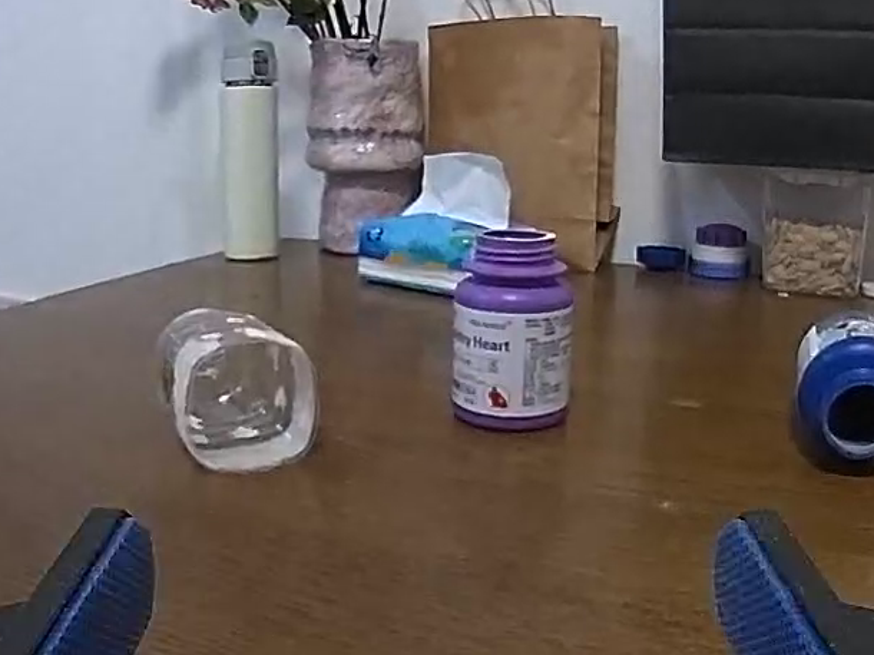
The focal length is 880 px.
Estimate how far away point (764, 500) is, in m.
0.37
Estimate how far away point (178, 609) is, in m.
0.28
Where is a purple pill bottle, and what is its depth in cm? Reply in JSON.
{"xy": [516, 304], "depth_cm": 44.1}
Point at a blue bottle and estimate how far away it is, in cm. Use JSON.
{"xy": [858, 389], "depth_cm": 39.1}
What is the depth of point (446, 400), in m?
0.51
